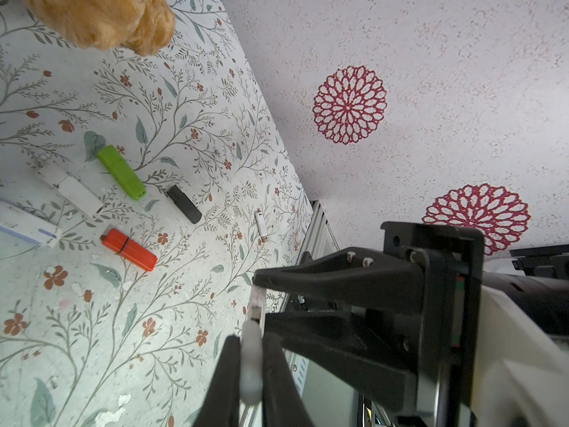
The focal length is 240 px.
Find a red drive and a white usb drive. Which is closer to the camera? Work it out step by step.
Red drive: at (116, 241), depth ≈ 24.1 cm
White usb drive: at (52, 175), depth ≈ 21.2 cm
Comparison: 21.2 < 24.1
Closer to the camera: white usb drive
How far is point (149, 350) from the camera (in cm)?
24.8
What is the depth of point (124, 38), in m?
0.192
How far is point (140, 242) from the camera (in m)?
0.268
